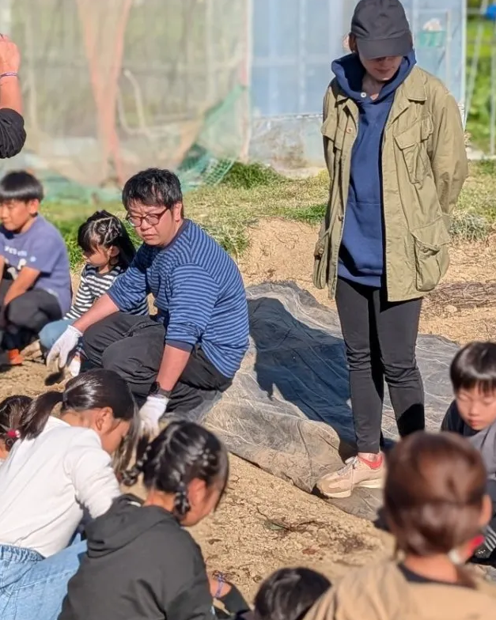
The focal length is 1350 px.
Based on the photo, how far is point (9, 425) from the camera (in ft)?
13.0

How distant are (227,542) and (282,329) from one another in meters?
2.36

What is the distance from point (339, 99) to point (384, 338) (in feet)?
2.88

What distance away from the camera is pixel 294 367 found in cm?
636

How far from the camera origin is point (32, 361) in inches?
270

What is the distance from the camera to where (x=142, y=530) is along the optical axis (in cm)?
319

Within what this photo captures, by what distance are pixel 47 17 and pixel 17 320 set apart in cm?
504

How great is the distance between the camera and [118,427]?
3.79 metres

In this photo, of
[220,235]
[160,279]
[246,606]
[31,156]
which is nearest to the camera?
[246,606]

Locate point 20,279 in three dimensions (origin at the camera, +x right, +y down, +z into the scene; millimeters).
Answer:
(-1118, -150, 6638)

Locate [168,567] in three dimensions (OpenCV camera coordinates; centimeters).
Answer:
(-18, 59, 318)

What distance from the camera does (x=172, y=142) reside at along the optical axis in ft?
38.9

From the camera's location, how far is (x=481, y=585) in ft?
8.64

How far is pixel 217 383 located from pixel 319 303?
2135 millimetres

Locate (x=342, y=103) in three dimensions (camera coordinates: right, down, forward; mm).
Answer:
(343, -743, 4840)

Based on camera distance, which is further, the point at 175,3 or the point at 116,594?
the point at 175,3

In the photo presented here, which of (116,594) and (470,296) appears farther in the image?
(470,296)

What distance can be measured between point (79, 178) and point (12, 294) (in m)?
4.80

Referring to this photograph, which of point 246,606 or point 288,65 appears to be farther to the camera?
point 288,65

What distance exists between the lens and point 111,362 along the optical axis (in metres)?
5.50

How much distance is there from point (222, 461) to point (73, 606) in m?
0.49

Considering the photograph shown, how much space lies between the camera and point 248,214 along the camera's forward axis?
33.1 ft

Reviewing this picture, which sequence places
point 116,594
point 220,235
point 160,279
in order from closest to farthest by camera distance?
point 116,594
point 160,279
point 220,235
